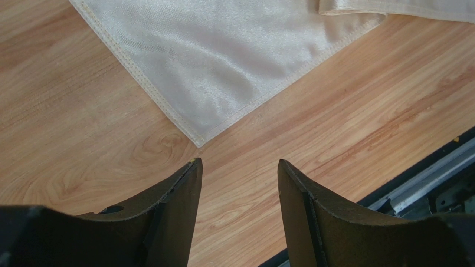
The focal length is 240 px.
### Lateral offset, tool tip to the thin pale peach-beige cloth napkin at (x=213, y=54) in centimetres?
2.0 cm to the left

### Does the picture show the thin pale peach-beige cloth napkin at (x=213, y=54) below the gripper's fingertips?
no

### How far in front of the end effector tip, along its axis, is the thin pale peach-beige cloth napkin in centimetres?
8.0 cm

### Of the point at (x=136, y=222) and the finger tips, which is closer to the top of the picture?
the finger tips

